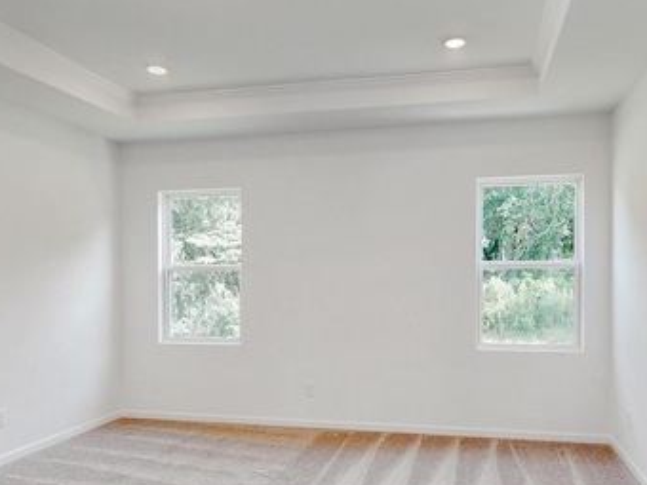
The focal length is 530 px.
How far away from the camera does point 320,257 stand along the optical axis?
4.61m

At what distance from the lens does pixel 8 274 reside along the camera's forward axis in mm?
4060

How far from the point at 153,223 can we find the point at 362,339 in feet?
7.40

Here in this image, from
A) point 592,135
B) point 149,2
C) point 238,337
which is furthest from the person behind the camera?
point 238,337

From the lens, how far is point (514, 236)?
424 cm

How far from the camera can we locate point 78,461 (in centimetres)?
396

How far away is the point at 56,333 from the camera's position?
446 cm

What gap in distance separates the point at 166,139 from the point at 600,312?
4029 mm

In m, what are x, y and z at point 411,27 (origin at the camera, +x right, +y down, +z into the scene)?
(0.52, -1.25, 3.05)

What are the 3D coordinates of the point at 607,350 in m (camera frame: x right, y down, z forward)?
(2.22, 0.85, 3.92)

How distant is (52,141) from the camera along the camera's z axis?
175 inches

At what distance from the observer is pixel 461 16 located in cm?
289

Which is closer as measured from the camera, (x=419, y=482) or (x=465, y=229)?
(x=419, y=482)

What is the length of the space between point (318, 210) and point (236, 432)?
2.00 metres

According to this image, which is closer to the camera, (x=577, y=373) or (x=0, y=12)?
(x=0, y=12)

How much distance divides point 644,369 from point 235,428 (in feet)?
10.6

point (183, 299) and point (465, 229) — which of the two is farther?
point (183, 299)

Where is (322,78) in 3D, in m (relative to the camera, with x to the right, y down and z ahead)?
(0.01, -1.21, 3.95)

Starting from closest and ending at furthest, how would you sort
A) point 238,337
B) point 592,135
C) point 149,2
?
point 149,2 < point 592,135 < point 238,337

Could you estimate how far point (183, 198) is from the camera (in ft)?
17.0

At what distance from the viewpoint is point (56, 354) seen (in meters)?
4.46

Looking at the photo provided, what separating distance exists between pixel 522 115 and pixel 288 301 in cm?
249

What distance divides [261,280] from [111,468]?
1808 millimetres
